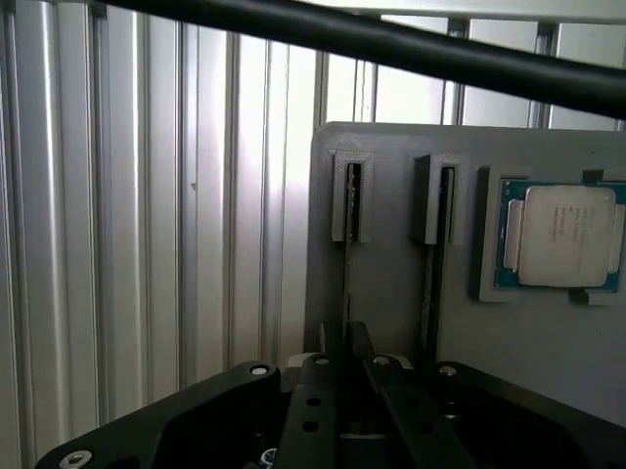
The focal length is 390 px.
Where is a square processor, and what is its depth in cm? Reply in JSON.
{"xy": [561, 230], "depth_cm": 15.8}
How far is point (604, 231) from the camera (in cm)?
15.8
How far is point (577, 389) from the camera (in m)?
0.18
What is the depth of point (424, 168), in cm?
15.6
